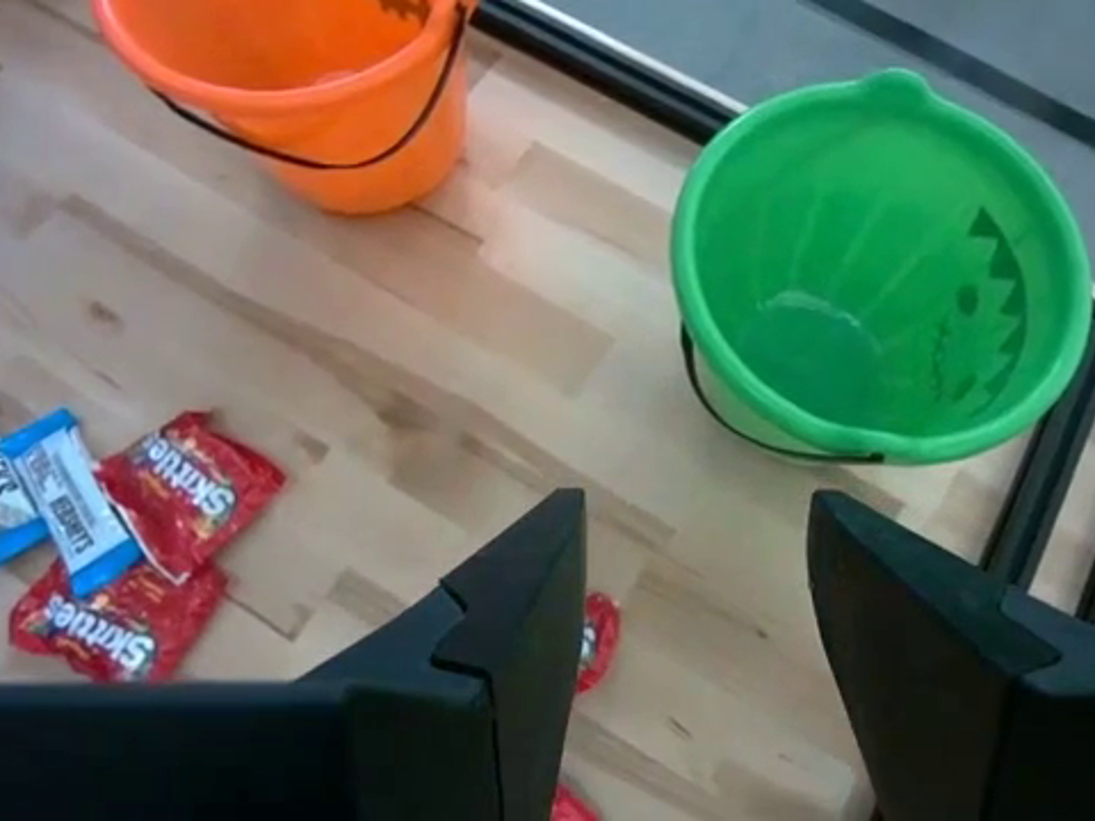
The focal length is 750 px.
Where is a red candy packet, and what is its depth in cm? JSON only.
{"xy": [190, 486], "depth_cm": 36.4}
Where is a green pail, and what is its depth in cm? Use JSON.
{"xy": [881, 265], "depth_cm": 39.8}
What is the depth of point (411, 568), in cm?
37.4
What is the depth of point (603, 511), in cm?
38.9
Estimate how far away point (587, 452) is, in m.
0.40
